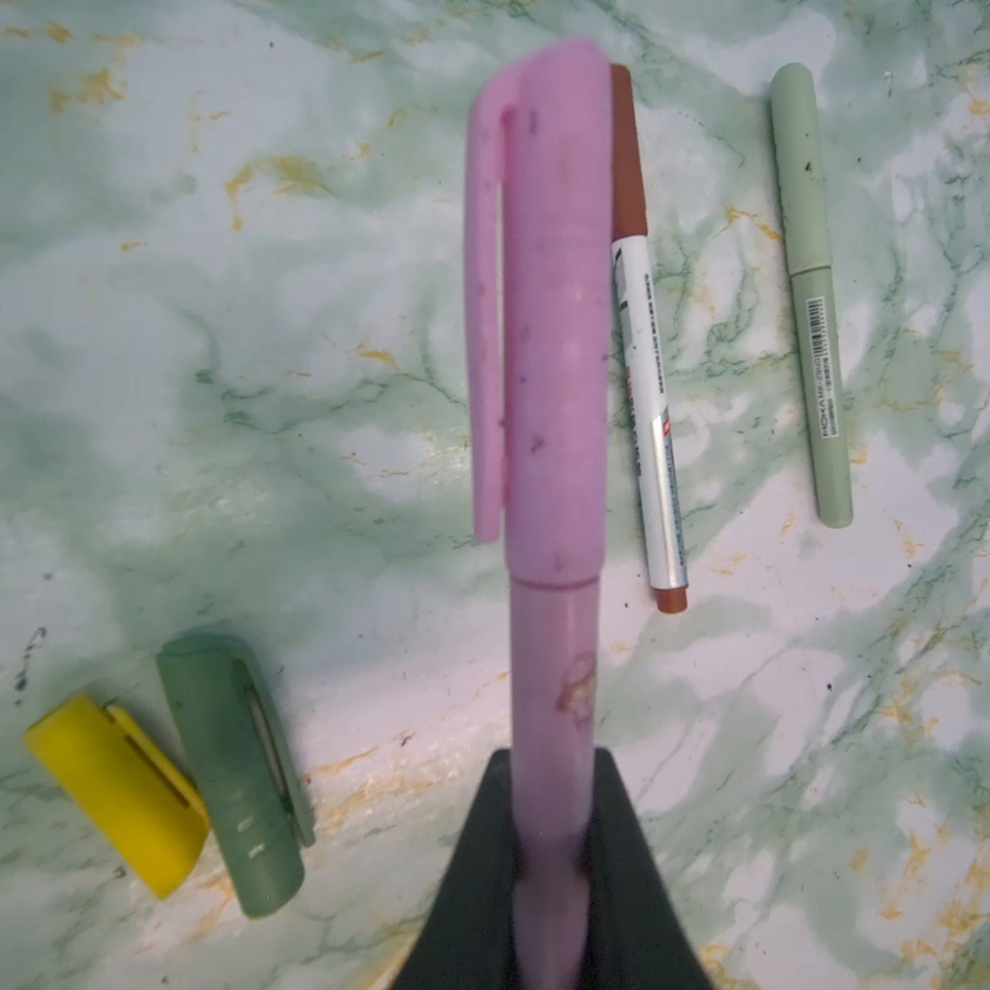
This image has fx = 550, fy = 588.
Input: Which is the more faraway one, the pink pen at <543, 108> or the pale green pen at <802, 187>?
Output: The pale green pen is further away.
